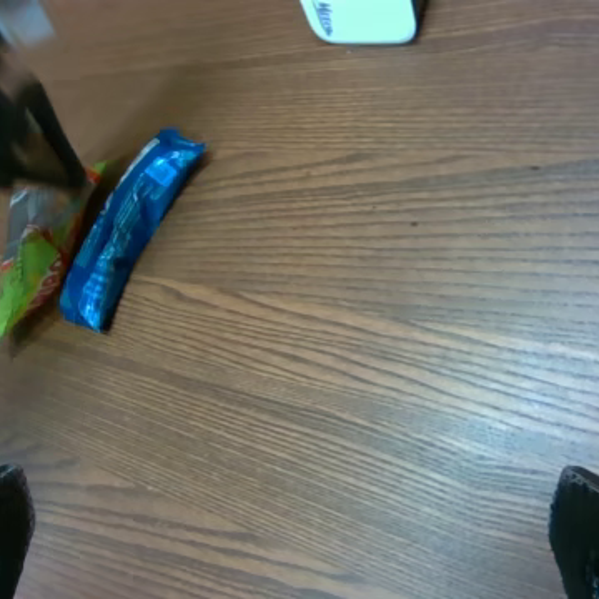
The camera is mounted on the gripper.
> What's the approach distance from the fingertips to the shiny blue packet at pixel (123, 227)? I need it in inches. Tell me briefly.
Roughly 14 inches.
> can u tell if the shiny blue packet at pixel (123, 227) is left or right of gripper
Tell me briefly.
left
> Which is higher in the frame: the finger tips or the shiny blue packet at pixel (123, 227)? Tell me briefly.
In the frame, the shiny blue packet at pixel (123, 227) appears higher than the finger tips.
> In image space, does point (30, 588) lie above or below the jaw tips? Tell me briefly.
In the image, point (30, 588) is below the jaw tips.
